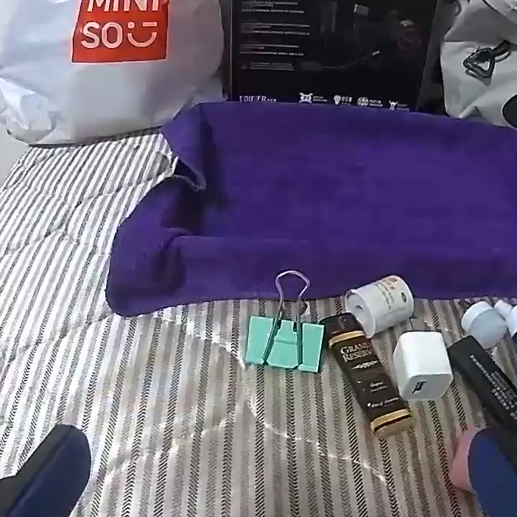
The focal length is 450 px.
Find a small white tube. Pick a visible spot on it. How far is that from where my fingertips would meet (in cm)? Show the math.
Where the fingertips would meet: pixel (279, 416), depth ≈ 13.1 cm
Small white tube: pixel (379, 302), depth ≈ 25.3 cm
Forward = object depth - fingertip depth = 25.3 - 13.1 = 12.2 cm
Right of the fingertips ≈ 5.6 cm
Down from the fingertips ≈ -3.3 cm
Straight-line distance = sqrt(forward^2 + right^2 + down^2) = sqrt(12.2^2 + 5.6^2 + (-3.3)^2) = 13.8 cm
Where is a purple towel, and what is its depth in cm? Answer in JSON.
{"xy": [361, 201], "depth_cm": 35.1}
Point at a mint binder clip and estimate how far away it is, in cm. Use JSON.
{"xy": [286, 345], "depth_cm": 24.9}
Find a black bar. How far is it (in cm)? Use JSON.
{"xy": [497, 389], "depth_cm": 23.1}
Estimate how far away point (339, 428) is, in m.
0.23
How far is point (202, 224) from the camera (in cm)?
32.0
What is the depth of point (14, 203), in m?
0.35
